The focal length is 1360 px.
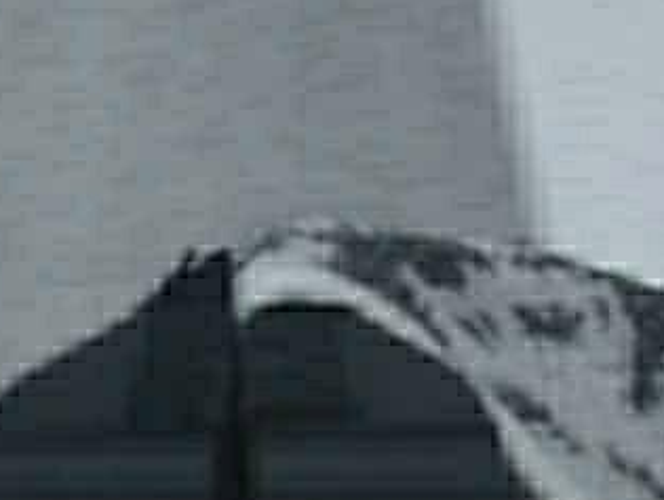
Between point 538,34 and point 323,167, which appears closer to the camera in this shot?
point 538,34

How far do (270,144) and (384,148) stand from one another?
3.9 centimetres

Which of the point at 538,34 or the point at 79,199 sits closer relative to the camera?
the point at 538,34

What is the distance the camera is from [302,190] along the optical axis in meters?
0.442

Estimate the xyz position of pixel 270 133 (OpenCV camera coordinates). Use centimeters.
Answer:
(-2.1, -4.0, 46.0)

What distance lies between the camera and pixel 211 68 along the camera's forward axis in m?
0.475

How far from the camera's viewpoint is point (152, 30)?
486 millimetres

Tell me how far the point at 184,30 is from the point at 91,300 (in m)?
0.117

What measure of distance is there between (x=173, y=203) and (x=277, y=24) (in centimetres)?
8.5

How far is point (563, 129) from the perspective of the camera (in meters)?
0.323

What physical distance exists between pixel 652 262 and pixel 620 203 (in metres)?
0.019

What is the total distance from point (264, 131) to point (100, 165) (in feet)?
0.187

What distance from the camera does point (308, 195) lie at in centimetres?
44.1

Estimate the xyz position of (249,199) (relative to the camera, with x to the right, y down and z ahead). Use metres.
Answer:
(-0.027, -0.017, 0.442)

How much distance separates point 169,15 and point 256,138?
65mm

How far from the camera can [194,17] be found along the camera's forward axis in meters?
0.488

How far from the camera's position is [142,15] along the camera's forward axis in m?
0.490

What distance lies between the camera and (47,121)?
0.466 metres

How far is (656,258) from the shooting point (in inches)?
11.48

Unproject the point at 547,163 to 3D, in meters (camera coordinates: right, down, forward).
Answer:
(0.051, -0.020, 0.318)
